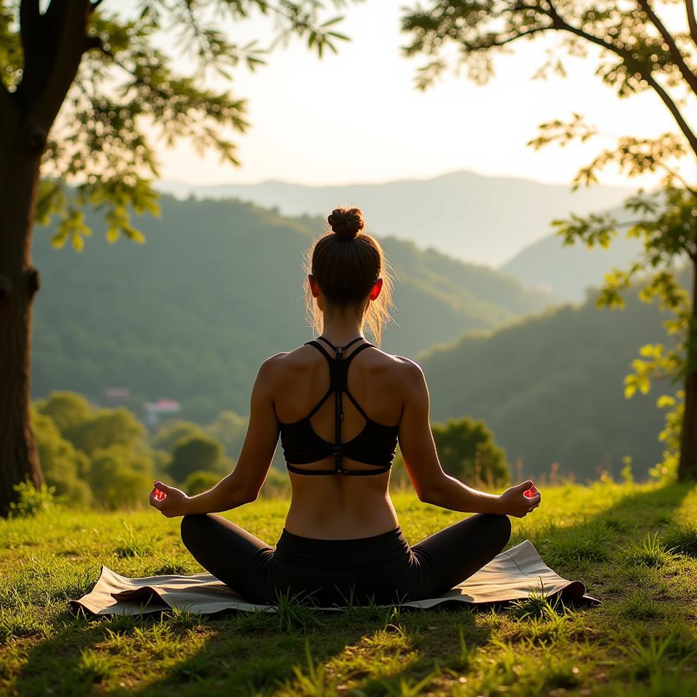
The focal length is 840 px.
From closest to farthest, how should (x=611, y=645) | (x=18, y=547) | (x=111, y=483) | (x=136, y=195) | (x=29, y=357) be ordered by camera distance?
(x=611, y=645) → (x=18, y=547) → (x=29, y=357) → (x=136, y=195) → (x=111, y=483)

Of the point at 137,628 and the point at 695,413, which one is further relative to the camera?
the point at 695,413

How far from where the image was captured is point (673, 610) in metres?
3.84

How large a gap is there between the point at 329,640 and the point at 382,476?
0.73m

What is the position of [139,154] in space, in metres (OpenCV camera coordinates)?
(-2.67, -2.48, 10.76)

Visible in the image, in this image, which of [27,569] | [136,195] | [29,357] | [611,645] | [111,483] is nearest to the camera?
[611,645]

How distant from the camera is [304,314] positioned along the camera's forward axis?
4.14 meters

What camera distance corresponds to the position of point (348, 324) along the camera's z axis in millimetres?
3821

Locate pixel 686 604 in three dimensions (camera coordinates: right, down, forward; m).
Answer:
(1.61, 1.22, 3.98)

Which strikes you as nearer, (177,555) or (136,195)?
(177,555)

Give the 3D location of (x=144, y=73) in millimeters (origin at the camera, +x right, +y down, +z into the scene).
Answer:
(-2459, -3307, 10133)

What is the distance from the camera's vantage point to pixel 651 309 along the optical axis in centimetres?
7798

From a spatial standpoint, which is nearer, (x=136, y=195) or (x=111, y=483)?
(x=136, y=195)

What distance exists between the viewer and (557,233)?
30.0 feet

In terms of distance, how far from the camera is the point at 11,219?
8.63 metres

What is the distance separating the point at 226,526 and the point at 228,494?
255 mm

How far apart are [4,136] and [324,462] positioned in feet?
21.4

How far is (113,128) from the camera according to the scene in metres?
10.5

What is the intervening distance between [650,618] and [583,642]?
545mm

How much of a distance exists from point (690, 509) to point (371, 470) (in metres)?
4.26

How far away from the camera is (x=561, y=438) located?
7301cm

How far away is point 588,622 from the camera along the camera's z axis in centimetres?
367

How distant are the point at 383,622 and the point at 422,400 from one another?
0.99 meters
